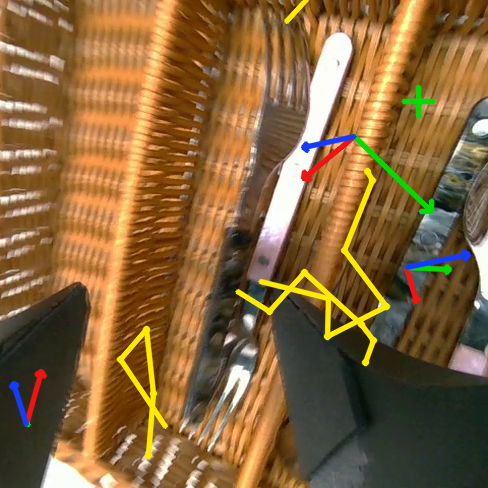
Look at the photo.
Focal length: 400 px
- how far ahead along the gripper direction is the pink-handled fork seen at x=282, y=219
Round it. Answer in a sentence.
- The pink-handled fork seen at x=282, y=219 is 5 cm ahead.
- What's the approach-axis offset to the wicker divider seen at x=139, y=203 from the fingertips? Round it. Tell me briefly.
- Around 5 cm forward.
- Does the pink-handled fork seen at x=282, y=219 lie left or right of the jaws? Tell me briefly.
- Right, no doubt.
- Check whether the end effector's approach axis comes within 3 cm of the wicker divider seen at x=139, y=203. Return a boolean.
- true
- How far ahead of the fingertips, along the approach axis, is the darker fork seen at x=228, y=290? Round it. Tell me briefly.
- 3 cm more.
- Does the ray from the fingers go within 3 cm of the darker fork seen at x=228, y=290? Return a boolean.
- false
